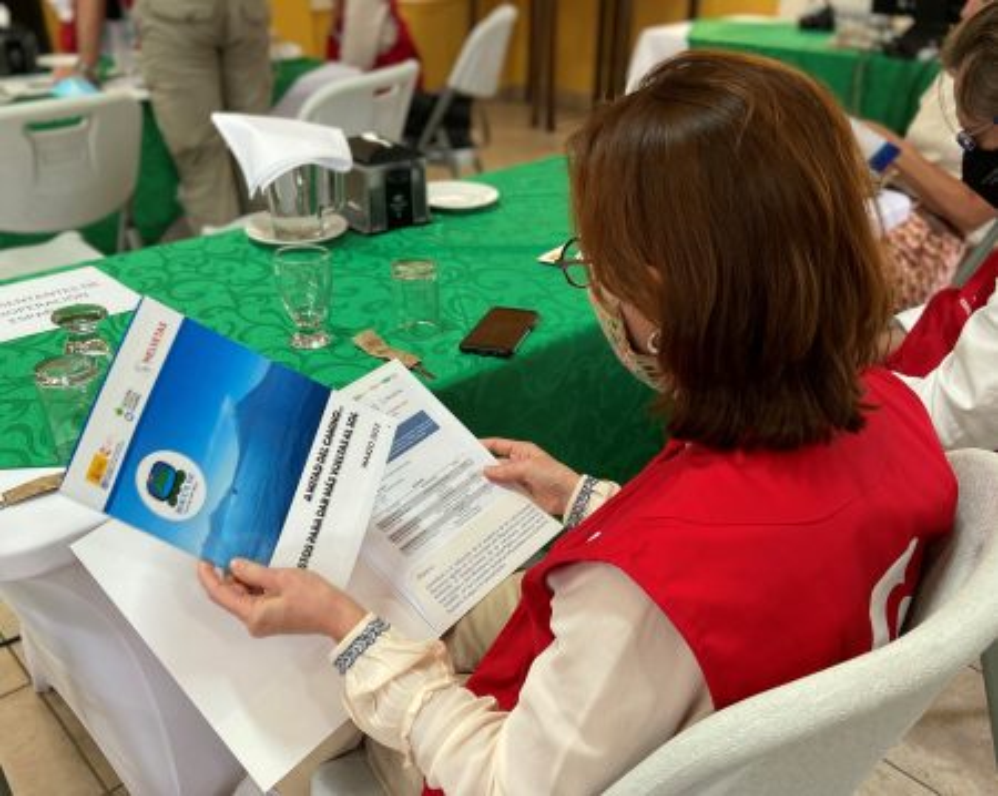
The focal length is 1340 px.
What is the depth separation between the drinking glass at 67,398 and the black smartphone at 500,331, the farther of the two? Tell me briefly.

Estimated 0.8 feet.

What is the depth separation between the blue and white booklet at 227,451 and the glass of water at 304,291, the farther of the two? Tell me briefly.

Estimated 1.4 feet.

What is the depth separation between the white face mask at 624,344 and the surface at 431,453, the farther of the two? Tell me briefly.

Estimated 0.9 feet.

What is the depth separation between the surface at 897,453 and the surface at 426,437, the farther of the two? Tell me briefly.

Estimated 1.2 feet.

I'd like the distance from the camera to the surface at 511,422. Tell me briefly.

About 5.8 feet.

